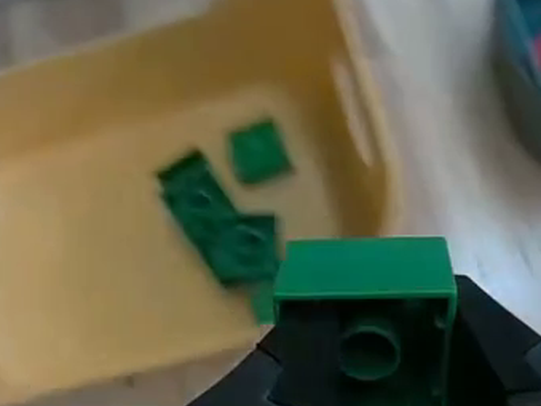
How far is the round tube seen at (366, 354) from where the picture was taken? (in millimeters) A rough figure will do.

90 millimetres

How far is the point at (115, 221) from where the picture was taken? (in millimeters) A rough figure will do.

339 millimetres

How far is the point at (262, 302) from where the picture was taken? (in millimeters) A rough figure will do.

282 millimetres

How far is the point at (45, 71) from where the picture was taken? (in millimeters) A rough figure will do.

308 millimetres

